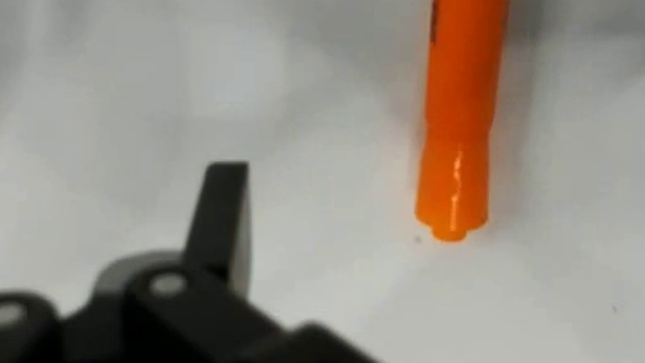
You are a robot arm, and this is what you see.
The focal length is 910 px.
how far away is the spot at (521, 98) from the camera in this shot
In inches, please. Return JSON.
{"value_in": 8.9}
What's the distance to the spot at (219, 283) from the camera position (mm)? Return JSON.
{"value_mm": 118}
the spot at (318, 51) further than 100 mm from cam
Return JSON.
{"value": true}
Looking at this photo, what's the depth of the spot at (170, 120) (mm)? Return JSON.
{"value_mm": 250}
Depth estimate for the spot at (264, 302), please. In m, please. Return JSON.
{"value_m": 0.266}
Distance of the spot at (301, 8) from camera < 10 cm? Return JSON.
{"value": false}
